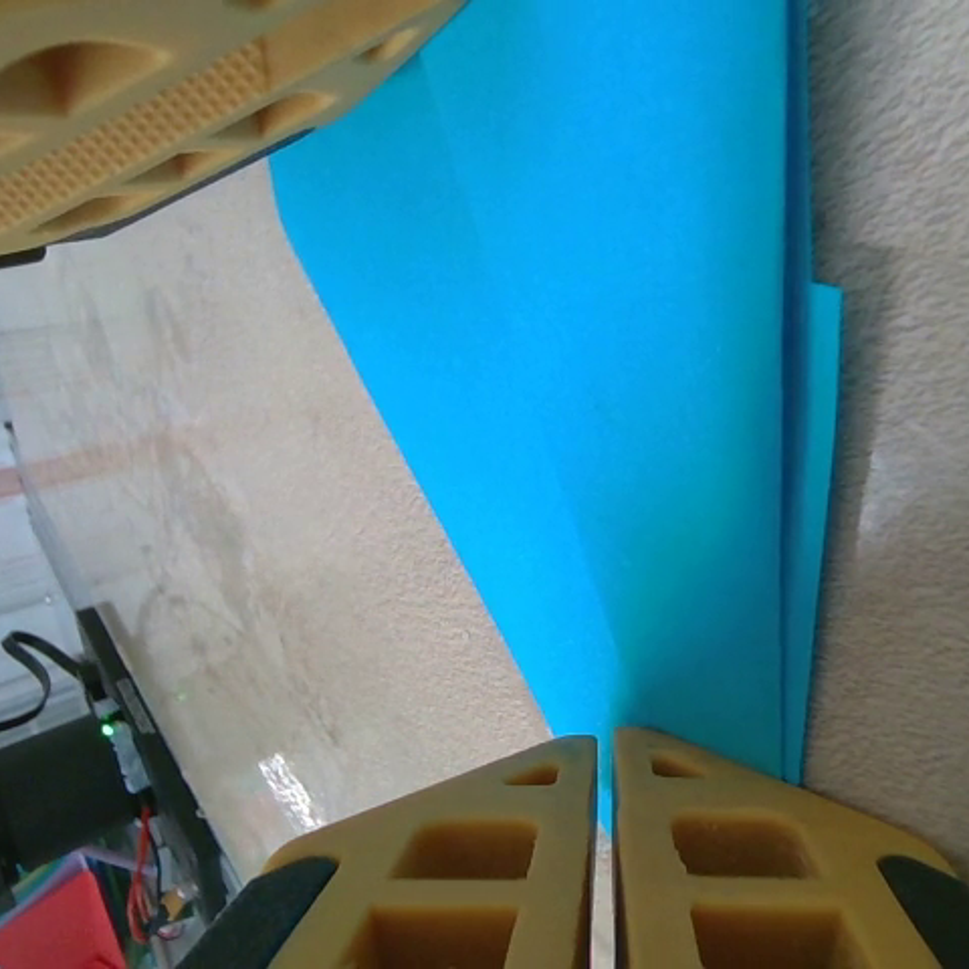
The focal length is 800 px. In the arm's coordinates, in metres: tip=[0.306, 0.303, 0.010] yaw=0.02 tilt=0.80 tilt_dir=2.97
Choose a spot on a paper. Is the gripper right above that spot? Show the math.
Paper: pixel (610, 364)
Going straight down, the gripper lands at: (627, 756)
Gap right in the picture ~ 0.000 m
Gap up in the picture ~ 0.048 m
Picture right, in the arm's axes = (cos(yaw), sin(yaw)) = (cos(0.02), sin(0.02)) = (1.000, 0.020)
Picture up, in the arm's axes = (-sin(yaw), cos(yaw)) = (-0.020, 1.000)
Move = gap right * picture right + gap up * picture up = 0.000 * (1.000, 0.020) + 0.048 * (-0.020, 1.000) = (-0.001, 0.048) m
New position = tip + move = (0.306, 0.303) + (-0.001, 0.048) = (0.305, 0.351) m
Distance to move = sqrt((-0.001)**2 + 0.048**2) = 0.048 m
Lined up (within 0.02 m)? 0.048 >= 0.02, so no
